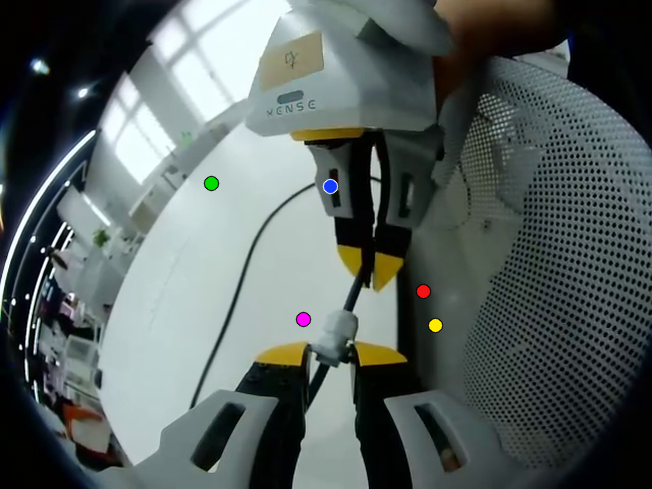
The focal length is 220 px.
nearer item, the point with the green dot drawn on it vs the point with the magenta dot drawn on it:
The point with the magenta dot drawn on it
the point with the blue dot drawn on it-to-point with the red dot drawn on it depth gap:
9.2 centimeters
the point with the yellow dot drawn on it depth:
20.1 centimeters
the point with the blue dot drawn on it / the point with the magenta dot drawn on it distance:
18.4 centimeters
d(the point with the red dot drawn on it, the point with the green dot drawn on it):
85.9 centimeters
